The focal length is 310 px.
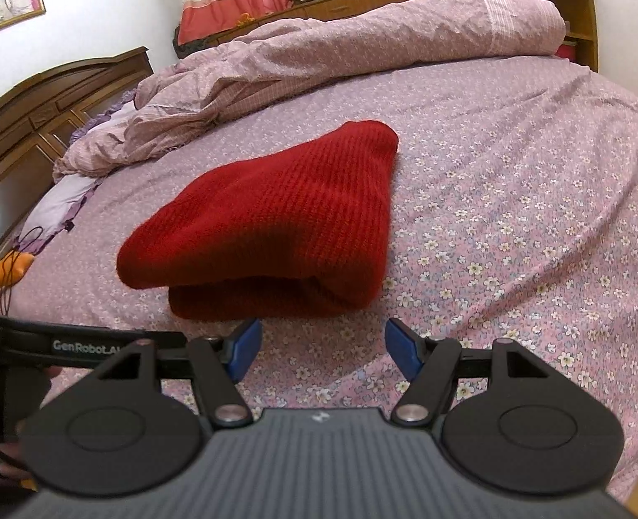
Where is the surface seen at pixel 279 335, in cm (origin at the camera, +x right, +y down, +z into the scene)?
(-3.2, 6.2, 24.8)

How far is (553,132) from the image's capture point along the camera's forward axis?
29.1 centimetres

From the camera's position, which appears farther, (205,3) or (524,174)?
(205,3)

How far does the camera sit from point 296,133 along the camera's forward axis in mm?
522

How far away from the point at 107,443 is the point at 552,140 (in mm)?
449

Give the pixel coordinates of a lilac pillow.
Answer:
[55, 201]

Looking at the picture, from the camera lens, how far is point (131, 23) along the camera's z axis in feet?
4.846

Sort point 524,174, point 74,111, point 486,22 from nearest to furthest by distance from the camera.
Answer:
point 524,174 → point 486,22 → point 74,111

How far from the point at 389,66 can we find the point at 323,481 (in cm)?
81.2

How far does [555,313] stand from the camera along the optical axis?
0.164m

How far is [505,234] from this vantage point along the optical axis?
0.746 ft

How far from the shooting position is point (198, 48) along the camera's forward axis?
2.002 m

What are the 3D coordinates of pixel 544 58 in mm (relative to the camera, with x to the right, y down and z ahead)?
(604, -532, 525)

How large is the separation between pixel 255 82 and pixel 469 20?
581 millimetres

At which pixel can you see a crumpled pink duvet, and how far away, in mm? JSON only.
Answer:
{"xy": [318, 55], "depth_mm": 634}

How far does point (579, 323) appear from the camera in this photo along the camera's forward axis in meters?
0.147

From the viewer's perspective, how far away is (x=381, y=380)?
0.631ft

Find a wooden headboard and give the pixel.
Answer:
(47,101)

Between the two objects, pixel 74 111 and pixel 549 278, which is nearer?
pixel 549 278

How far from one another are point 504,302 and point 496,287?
0.082ft
